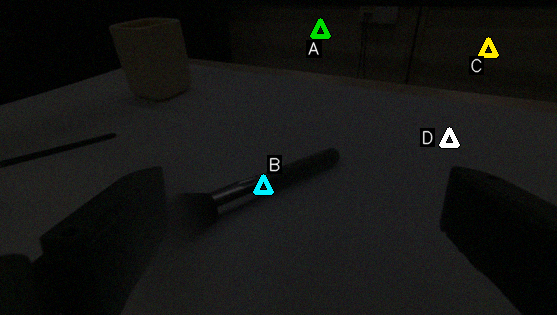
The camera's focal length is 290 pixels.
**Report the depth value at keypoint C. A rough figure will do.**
121 centimeters, roughly.

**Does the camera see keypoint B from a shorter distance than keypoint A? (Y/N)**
Y

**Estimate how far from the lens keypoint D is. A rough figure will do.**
The depth is 31 centimeters.

